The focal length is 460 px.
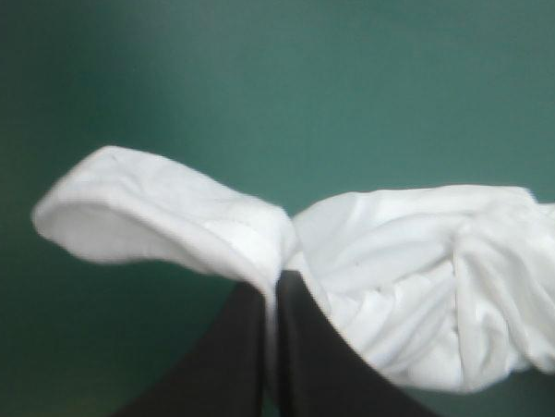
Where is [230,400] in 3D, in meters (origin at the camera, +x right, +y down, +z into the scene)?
(-0.007, 0.027, 0.065)

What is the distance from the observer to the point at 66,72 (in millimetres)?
386

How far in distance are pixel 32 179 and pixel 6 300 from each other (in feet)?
0.318

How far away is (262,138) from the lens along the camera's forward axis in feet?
1.250

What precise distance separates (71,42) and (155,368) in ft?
0.918

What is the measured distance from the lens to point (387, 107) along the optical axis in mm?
385

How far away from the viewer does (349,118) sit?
0.384 meters

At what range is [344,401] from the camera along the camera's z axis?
0.066 meters

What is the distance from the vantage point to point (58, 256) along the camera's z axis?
0.367 metres

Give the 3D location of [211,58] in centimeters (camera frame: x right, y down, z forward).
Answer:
(-5.7, -13.0, 38.8)

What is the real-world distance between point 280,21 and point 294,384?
373 mm

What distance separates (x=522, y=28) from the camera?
1.295 ft

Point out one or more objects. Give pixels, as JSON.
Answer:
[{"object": "T-shirt", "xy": [393, 271]}]

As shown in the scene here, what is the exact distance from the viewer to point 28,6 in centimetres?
39.2

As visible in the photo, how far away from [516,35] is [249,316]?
40.6 centimetres
